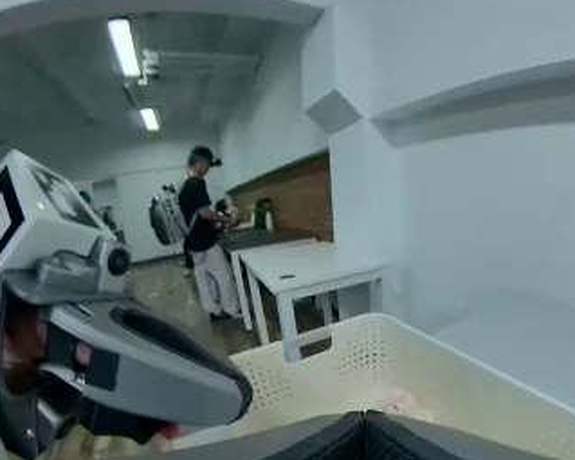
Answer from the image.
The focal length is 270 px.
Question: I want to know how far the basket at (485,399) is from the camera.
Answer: 20.0 cm

